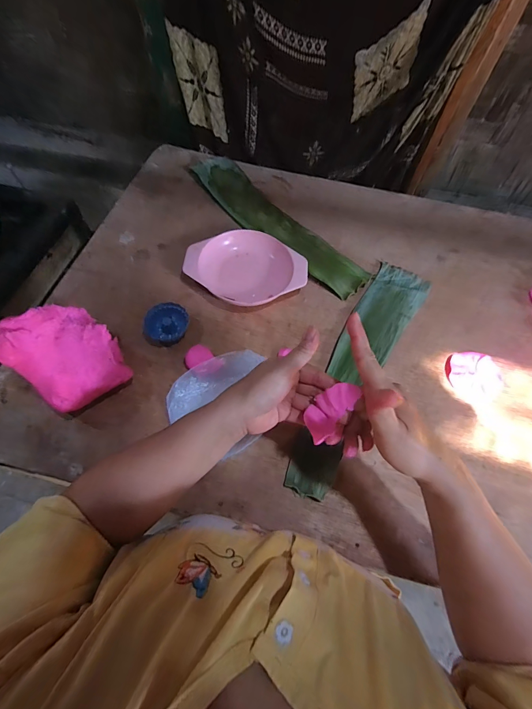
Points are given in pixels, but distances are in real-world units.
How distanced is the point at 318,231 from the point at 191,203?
0.775 feet

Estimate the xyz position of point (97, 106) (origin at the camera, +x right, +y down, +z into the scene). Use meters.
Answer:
(-0.406, -0.596, 0.785)

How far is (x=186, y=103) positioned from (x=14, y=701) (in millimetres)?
773

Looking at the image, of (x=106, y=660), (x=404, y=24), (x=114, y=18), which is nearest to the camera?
(x=106, y=660)

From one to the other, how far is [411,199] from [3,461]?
79.4 cm

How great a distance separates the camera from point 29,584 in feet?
0.704

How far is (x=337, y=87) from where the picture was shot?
54.3cm

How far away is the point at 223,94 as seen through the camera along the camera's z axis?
591 millimetres

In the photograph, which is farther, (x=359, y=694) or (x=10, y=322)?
(x=10, y=322)

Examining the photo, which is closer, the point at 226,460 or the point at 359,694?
the point at 359,694

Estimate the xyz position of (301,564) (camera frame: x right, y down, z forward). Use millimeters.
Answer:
(29, 175, 268)

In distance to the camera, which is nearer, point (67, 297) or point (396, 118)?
point (67, 297)

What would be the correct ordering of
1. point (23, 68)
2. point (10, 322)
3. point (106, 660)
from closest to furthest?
point (106, 660), point (10, 322), point (23, 68)

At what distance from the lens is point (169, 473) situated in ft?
0.976

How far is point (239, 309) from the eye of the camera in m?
0.504

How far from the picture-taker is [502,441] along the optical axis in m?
0.423

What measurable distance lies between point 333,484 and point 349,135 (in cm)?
59.7

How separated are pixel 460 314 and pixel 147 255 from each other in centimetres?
51.7

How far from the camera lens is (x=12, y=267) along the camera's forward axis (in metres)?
0.600

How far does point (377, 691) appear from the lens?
0.641 feet

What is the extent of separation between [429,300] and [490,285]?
121mm

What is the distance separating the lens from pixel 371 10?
0.458m

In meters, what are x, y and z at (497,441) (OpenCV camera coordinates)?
(0.301, 0.114, 0.423)
